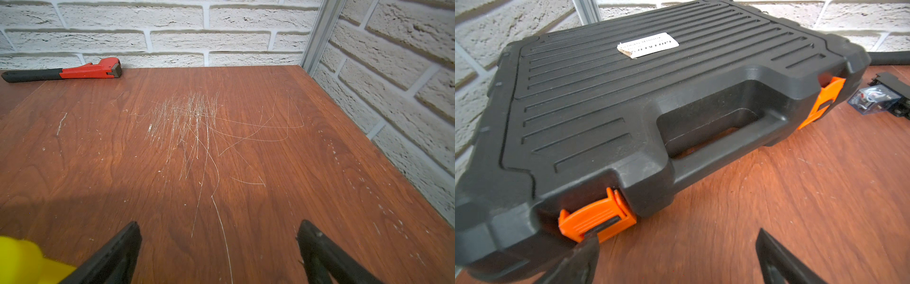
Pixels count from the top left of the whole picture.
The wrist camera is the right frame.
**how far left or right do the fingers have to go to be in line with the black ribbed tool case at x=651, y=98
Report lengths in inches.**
0.8 to the left

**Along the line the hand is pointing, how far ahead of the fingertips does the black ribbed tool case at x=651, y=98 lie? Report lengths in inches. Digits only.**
2.9

